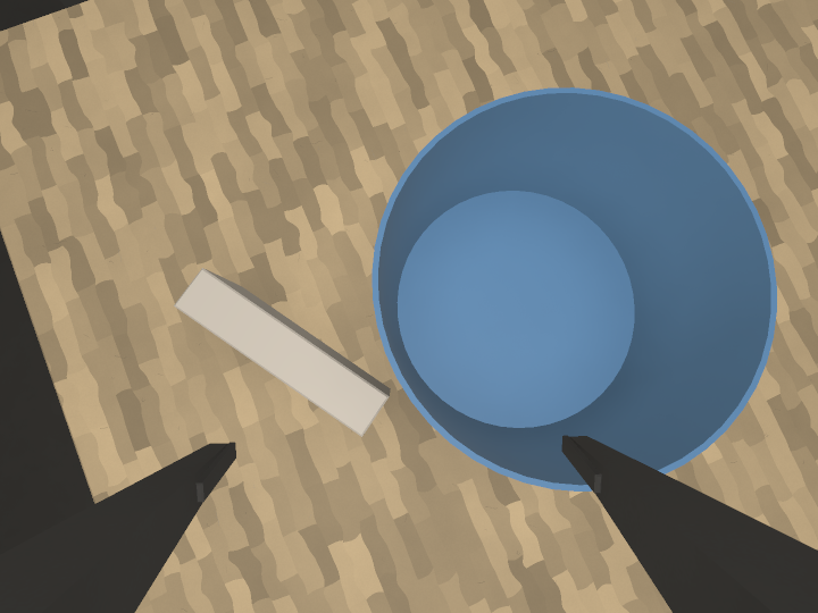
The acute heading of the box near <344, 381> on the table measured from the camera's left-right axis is 34°.
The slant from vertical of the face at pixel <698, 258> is 4°.
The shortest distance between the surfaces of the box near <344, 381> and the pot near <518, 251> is 0.009 metres.
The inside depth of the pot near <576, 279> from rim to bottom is 0.085 metres.
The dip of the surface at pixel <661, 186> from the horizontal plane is 87°.
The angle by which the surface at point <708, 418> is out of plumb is 1°.
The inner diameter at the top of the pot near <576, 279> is 0.148 metres.
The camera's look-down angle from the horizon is 83°.
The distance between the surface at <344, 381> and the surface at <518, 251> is 0.125 metres.
